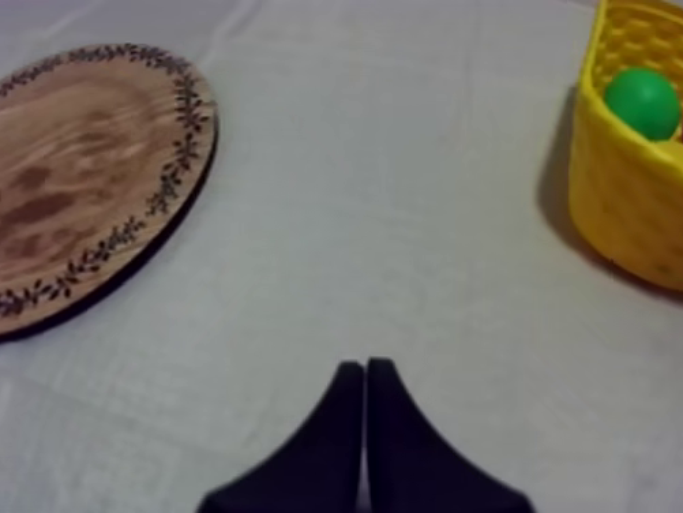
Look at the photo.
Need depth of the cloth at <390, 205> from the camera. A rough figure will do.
33 centimetres
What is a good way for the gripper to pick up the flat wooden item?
Grip it by the edge
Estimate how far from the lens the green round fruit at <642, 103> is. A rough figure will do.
32 centimetres
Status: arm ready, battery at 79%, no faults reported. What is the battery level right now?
79%
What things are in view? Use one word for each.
Board, basket, ball, cloth, gripper
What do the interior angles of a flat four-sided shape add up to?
They add up to 360 degrees.
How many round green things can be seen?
Just one
